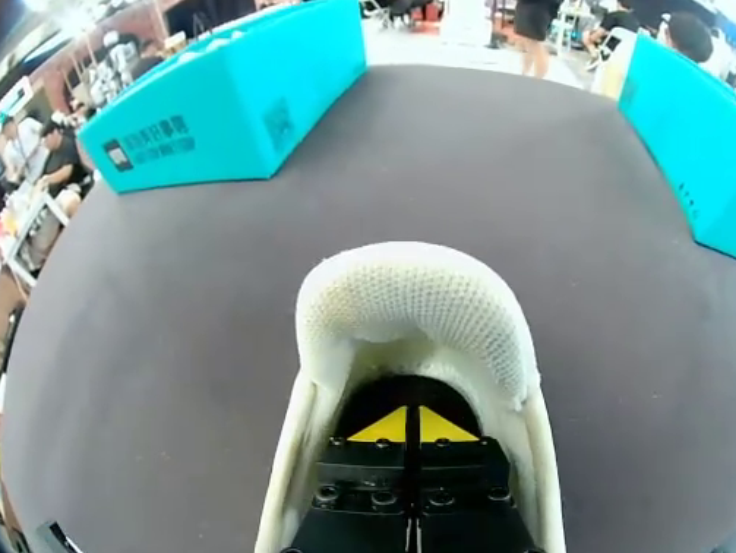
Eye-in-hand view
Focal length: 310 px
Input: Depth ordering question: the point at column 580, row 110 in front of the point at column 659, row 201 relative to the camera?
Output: nope
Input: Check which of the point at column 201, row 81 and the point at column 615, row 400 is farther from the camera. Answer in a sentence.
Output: It would be the point at column 201, row 81.
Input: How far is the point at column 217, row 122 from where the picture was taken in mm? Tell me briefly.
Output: Looks like 228 mm.
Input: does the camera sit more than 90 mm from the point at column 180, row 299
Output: yep
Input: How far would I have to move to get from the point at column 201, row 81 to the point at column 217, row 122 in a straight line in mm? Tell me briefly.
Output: Roughly 45 mm in a straight line.
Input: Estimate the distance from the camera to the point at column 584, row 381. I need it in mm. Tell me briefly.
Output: Roughly 132 mm from the viewpoint.
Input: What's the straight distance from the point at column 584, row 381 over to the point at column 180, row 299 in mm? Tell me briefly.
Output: Best guess: 286 mm.
